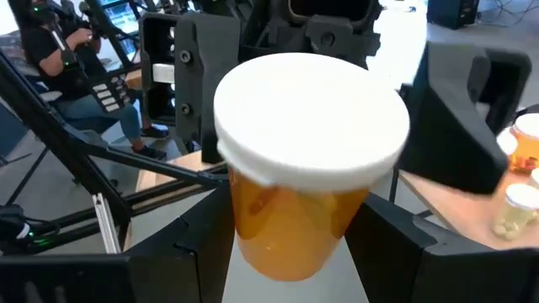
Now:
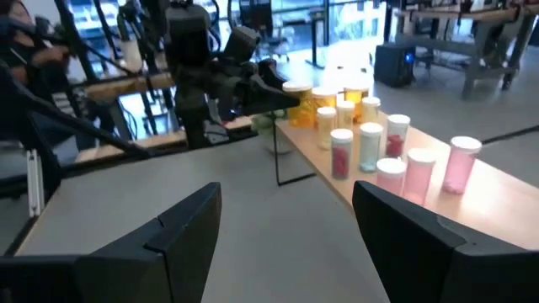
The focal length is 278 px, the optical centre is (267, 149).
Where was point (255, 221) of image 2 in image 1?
hidden
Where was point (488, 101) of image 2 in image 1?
out of view
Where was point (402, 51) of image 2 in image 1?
out of view
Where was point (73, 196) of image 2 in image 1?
[145, 234]
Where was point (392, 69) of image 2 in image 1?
[453, 6]
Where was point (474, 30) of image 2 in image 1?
out of view
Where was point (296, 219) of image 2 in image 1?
hidden
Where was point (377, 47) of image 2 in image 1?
out of view
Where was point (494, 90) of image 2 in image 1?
out of view
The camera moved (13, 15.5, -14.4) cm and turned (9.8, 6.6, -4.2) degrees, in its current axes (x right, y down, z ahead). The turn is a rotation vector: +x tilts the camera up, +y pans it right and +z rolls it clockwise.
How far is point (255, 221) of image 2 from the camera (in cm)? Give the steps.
Same point in image 1: hidden, so can't triangulate
Depth: about 55.2 cm
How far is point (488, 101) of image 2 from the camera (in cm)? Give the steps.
Same point in image 1: out of view, so can't triangulate
Depth: about 293.0 cm
